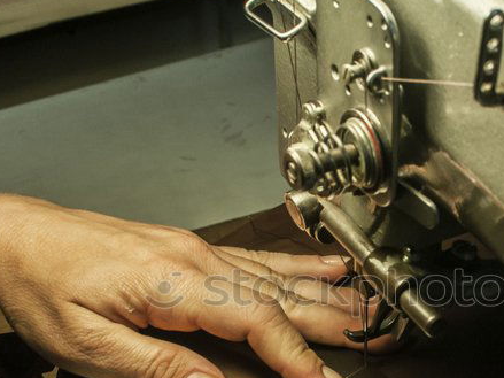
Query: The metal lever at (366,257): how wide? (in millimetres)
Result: 12 millimetres
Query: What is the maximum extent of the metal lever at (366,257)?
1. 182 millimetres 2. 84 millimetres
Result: 2. 84 millimetres
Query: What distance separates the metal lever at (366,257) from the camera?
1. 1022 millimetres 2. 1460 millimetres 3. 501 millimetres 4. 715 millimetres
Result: 4. 715 millimetres
